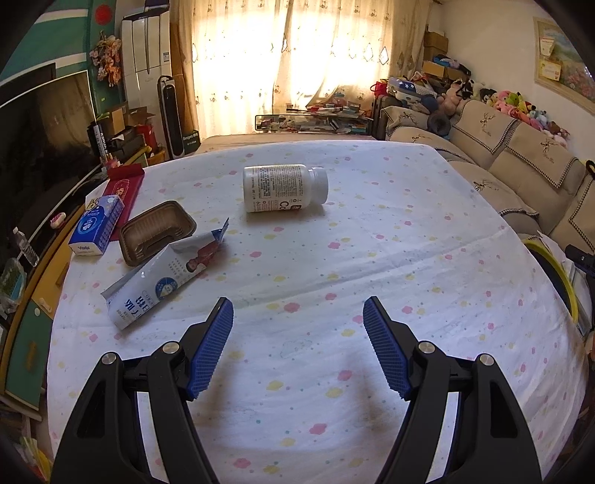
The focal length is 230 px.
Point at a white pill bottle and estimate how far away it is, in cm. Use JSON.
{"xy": [285, 188], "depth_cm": 21.0}
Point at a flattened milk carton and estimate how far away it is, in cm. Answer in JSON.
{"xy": [167, 276], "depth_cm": 15.0}
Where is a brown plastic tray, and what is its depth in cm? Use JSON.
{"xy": [156, 231], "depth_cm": 20.1}
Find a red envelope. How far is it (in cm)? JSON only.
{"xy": [125, 190], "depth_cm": 24.2}
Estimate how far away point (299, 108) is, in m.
2.331
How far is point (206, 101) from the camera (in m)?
2.113
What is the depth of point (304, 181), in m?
0.212
